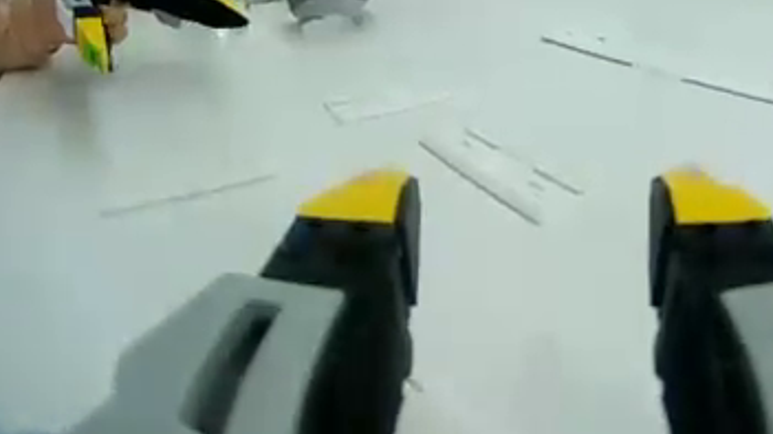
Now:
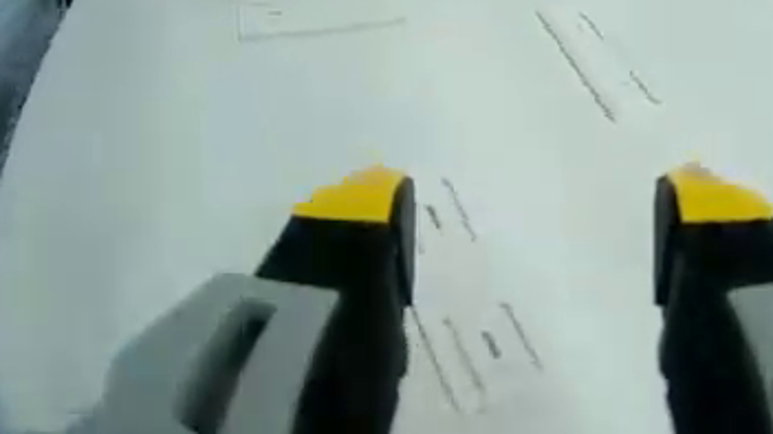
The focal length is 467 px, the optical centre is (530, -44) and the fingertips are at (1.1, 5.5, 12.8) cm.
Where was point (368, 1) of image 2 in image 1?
[234, 161]
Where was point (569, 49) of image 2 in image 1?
[463, 168]
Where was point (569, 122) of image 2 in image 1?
[483, 235]
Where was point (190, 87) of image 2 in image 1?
[58, 266]
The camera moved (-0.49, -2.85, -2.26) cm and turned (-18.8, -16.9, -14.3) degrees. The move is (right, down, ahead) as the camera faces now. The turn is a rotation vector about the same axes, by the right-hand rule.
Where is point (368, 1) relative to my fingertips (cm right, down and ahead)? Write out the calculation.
Same point in image 1: (234, 161)
Lens distortion: too large to triangulate
Depth by eye: about 29.3 cm
Right of the camera: about -10.6 cm
Down from the camera: about 2.9 cm
From the fingertips = (right, down, depth) - fingertips = (-10.6, 2.9, 29.3) - (1.1, 5.5, 12.8) = (-11.7, -2.6, 16.5) cm
Between the fingers? no
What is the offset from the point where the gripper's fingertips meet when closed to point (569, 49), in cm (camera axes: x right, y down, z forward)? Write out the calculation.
Same point in image 1: (463, 168)
Lens distortion: too large to triangulate
Depth by eye: about 29.2 cm
Right of the camera = (x - centre x) * depth / focal length = (569 - 530) * 29.2 / 467 = 2.4 cm
Down from the camera = (y - centre y) * depth / focal length = (49 - (-44)) * 29.2 / 467 = 5.8 cm
From the fingertips = (right, down, depth) - fingertips = (2.4, 5.8, 29.2) - (1.1, 5.5, 12.8) = (1.3, 0.3, 16.4) cm
Between the fingers? no
